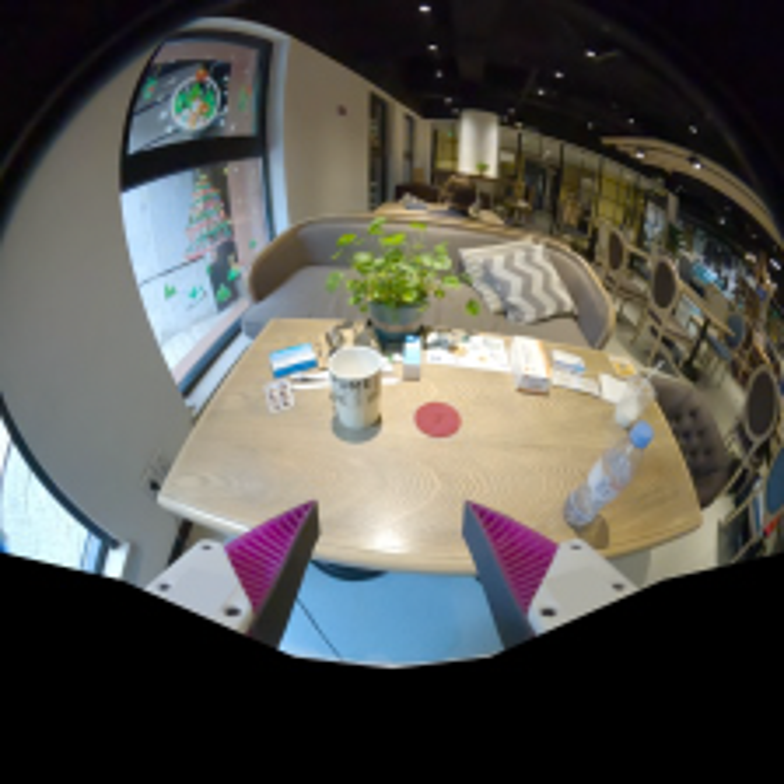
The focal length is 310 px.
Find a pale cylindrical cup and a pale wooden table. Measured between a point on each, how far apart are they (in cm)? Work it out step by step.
Pale cylindrical cup: pixel (355, 390), depth ≈ 48.5 cm
Pale wooden table: pixel (351, 484), depth ≈ 47.4 cm
Difference across the image ≈ 15.2 cm
Depth difference = 48.5 − 47.4 = 1.1 cm
Straight-line distance = √(difference across the image² + depth difference²) = √(15.2² + 1.1²) = 15.2 cm
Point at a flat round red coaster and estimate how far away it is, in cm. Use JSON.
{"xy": [439, 418], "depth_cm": 58.7}
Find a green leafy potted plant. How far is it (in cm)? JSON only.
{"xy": [400, 281], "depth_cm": 63.7}
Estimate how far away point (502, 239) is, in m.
1.453
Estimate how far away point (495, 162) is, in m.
3.758
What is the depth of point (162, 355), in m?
0.849
